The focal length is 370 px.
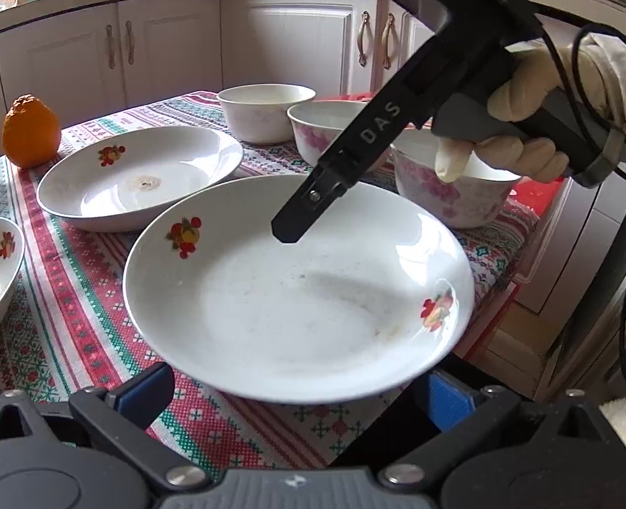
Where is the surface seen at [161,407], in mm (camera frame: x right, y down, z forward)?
(-52, 52, 114)

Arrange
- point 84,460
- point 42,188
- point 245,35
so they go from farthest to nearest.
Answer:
point 245,35 → point 42,188 → point 84,460

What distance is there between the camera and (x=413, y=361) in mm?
140

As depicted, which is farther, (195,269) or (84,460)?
(195,269)

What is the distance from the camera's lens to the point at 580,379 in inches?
20.78

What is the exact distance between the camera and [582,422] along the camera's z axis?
69mm

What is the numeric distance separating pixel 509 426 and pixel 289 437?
90mm

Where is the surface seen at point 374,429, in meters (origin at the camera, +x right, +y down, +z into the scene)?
(0.028, 0.077, 0.152)

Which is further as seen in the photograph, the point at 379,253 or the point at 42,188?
the point at 42,188

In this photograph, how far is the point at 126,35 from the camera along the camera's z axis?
0.878 m

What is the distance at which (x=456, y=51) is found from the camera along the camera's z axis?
0.141 meters

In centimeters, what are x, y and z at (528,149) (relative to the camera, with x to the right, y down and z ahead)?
(11.8, -5.9, 17.6)

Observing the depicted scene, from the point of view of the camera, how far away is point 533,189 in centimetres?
40.4

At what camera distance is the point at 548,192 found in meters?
0.406

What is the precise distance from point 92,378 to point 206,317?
67 millimetres

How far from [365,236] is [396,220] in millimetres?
20

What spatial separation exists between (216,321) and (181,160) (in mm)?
227

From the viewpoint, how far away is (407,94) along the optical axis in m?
0.142

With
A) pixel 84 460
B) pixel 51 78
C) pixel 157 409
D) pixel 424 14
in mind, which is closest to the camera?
pixel 84 460

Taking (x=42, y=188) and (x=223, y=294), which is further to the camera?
(x=42, y=188)

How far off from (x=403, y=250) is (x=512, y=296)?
635mm

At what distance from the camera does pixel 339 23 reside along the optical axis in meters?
0.817

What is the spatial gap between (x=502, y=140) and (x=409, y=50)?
2.359 feet
